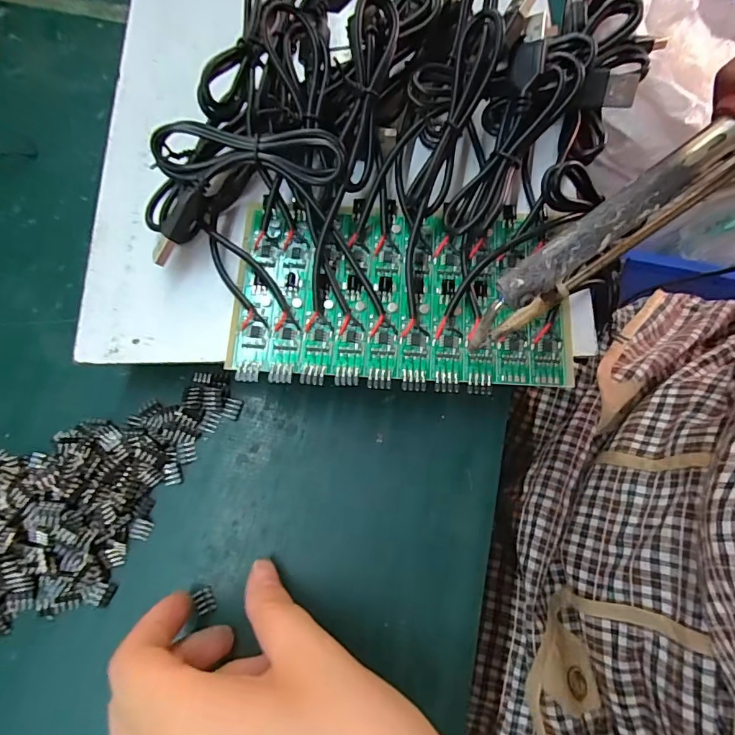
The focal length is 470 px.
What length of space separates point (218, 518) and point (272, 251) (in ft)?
0.400

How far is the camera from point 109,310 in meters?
0.205

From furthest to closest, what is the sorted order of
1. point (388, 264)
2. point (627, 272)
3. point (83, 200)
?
point (627, 272)
point (83, 200)
point (388, 264)

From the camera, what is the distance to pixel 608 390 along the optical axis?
305 mm

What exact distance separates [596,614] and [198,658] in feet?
0.675

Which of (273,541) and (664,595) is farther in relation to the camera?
(664,595)

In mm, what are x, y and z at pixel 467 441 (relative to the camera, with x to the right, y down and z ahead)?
(46, 34, 218)

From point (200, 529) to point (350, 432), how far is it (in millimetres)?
80

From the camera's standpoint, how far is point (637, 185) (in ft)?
0.480

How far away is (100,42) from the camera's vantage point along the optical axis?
0.945 ft

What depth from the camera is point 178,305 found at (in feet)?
0.669

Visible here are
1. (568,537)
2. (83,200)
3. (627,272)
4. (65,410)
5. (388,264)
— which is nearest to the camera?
(388,264)

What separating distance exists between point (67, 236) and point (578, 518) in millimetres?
335

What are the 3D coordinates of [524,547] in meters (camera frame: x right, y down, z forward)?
(0.094, 0.108, 0.282)

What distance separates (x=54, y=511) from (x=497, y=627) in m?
0.254

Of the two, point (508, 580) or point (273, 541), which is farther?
point (508, 580)

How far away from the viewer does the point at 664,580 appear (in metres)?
0.238

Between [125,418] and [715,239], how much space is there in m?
0.899

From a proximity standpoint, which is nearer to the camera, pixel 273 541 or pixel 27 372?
pixel 273 541

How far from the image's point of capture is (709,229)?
764 mm

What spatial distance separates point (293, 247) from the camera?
8.16 inches

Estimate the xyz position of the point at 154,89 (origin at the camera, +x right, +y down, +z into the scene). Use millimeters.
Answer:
(-106, -139, 235)

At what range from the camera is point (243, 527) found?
210mm
